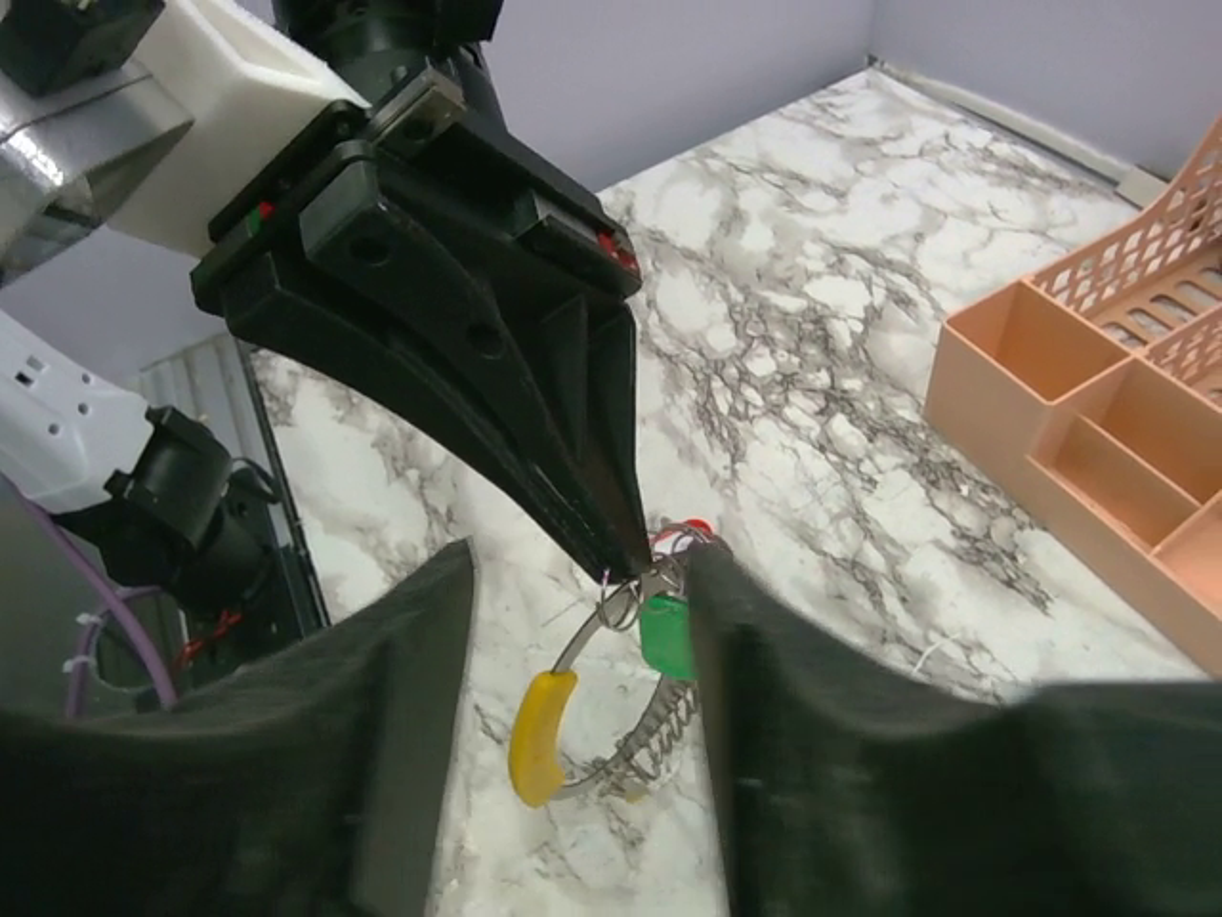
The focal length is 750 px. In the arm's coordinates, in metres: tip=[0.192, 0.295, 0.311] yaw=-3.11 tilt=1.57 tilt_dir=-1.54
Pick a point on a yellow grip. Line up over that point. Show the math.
Yellow grip: at (537, 774)
Spot straight below the gripper: (691, 867)
Error right in the image ≈ -0.036 m
Error up in the image ≈ -0.006 m (measured in the arm's xy plane; from this camera angle, the point appears above the landing spot)
Image right, in the arm's axes = (cos(yaw), sin(yaw)) = (cos(-3.11), sin(-3.11)) = (-1.000, -0.032)
Image up, in the arm's axes = (-sin(yaw), cos(yaw)) = (0.032, -1.000)
Move = error right · image right + error up · image up = -0.036 · (-1.000, -0.032) + (-0.006) · (0.032, -1.000) = (0.036, 0.007) m
Goal = tip + move = (0.192, 0.295) + (0.036, 0.007) = (0.228, 0.302) m
Length of the move = √(0.036² + 0.007²) = 0.037 m
Lined up before the move (within 0.02 m)? 0.037 ≥ 0.02, so no
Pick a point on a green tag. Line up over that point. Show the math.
Green tag: at (663, 616)
Spot straight below the gripper: (691, 867)
Error right in the image ≈ 0.010 m (measured in the arm's xy plane; from this camera angle, the point appears left of the landing spot)
Error up in the image ≈ 0.025 m
Image right, in the arm's axes = (cos(yaw), sin(yaw)) = (cos(-3.11), sin(-3.11)) = (-1.000, -0.032)
Image up, in the arm's axes = (-sin(yaw), cos(yaw)) = (0.032, -1.000)
Move = error right · image right + error up · image up = 0.010 · (-1.000, -0.032) + 0.025 · (0.032, -1.000) = (-0.009, -0.025) m
Goal = tip + move = (0.192, 0.295) + (-0.009, -0.025) = (0.183, 0.270) m
Length of the move = √((-0.009)² + (-0.025)²) = 0.027 m
Lined up before the move (within 0.02 m)? 0.027 ≥ 0.02, so no
